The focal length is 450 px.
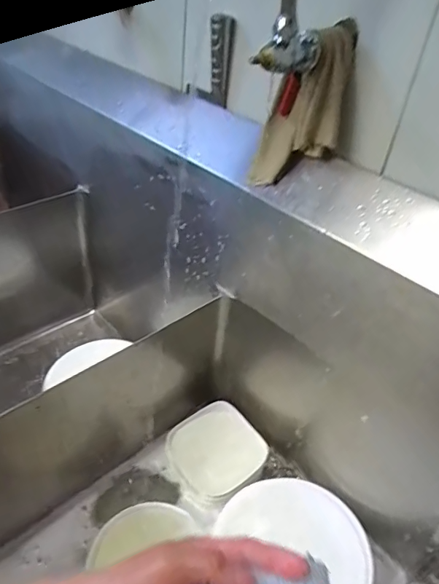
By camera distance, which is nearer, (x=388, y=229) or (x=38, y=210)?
(x=388, y=229)

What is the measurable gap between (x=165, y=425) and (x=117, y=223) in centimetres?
44.6

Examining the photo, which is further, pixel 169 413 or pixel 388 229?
pixel 169 413

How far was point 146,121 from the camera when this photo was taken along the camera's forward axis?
88.5 centimetres

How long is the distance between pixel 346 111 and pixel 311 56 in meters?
0.084

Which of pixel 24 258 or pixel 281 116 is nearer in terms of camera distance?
pixel 281 116

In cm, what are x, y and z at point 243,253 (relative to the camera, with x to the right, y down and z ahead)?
(3.7, -6.0, 70.3)

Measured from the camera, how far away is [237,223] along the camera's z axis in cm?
69.1

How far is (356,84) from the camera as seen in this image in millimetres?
553

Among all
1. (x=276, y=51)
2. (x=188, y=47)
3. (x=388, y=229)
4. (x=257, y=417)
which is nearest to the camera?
(x=276, y=51)

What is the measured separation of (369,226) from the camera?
1.829 ft

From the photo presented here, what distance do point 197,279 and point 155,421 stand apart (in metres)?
0.285

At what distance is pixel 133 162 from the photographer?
2.749 feet

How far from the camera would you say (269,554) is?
310 millimetres

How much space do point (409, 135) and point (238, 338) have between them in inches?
16.86

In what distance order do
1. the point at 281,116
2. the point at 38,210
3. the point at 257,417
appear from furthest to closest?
the point at 38,210
the point at 257,417
the point at 281,116

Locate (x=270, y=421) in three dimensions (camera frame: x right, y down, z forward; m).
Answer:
(0.092, 0.237, 0.827)

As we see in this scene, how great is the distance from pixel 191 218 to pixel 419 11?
1.373 feet

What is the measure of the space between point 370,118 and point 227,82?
0.251 m

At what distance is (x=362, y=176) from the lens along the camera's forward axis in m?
0.582

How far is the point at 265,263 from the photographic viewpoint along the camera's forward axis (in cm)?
67.5

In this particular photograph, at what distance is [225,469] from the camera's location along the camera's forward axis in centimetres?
77.7

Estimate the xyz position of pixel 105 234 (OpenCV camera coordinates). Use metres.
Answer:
(-0.262, -0.131, 1.040)
